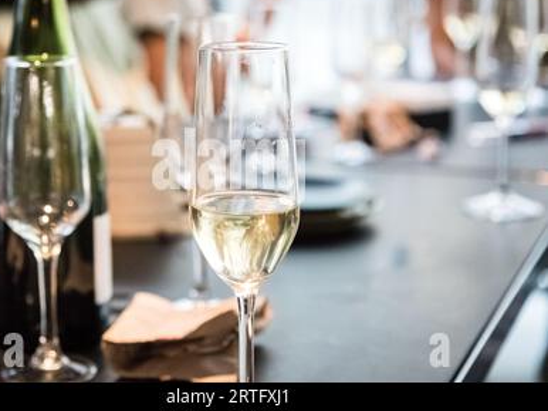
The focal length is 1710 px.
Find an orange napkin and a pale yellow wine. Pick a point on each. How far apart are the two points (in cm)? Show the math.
Orange napkin: pixel (176, 340), depth ≈ 113.7 cm
Pale yellow wine: pixel (244, 233), depth ≈ 97.8 cm
Gap across the image ≈ 8.7 cm
Depth gap = 113.7 − 97.8 = 15.9 cm
Distance = √(gap across the image² + depth gap²) = √(8.7² + 15.9²) = 18.1 cm
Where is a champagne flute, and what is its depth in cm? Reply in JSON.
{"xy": [244, 171], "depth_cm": 98.5}
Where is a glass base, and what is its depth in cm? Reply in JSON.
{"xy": [53, 376], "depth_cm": 112.7}
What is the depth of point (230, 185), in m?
0.99
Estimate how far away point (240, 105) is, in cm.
98.3
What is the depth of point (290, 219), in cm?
98.3
